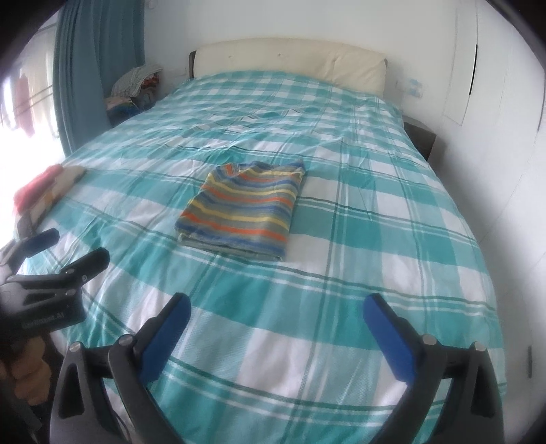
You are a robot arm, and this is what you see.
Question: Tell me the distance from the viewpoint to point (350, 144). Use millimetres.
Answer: It's about 628 millimetres away.

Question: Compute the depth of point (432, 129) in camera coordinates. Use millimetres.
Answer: Roughly 1367 millimetres from the viewpoint.

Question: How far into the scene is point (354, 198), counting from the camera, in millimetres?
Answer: That's 418 millimetres.

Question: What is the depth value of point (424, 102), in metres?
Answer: It's roughly 1.237 metres from the lens.

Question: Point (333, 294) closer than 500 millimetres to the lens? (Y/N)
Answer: Y

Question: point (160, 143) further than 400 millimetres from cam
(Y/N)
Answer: Y

